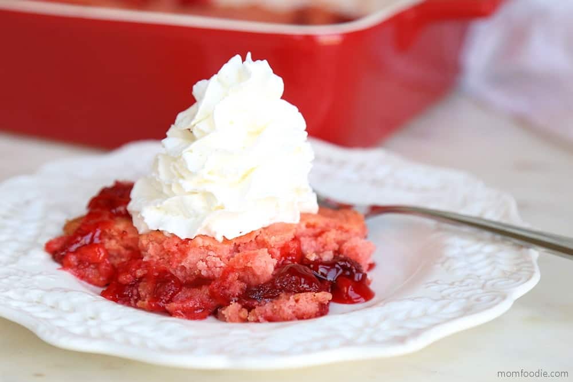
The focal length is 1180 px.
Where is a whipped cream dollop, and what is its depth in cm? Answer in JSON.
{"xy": [229, 160], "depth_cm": 40.4}
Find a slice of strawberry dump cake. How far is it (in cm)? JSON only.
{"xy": [224, 216], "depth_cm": 40.2}
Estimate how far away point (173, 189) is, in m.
0.408
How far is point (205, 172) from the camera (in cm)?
40.1
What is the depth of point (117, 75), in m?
0.536
